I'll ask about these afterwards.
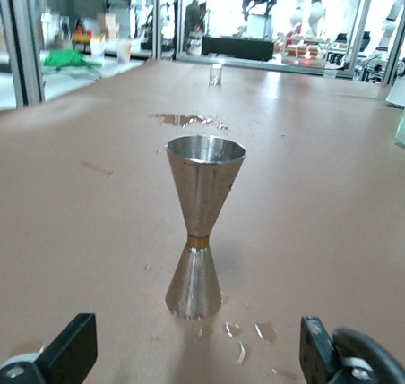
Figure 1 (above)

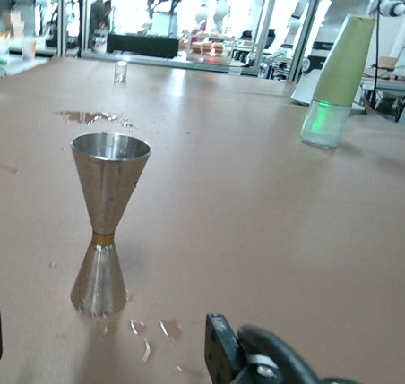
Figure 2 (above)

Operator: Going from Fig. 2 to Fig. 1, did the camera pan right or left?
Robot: left
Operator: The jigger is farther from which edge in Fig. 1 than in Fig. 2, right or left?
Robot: left
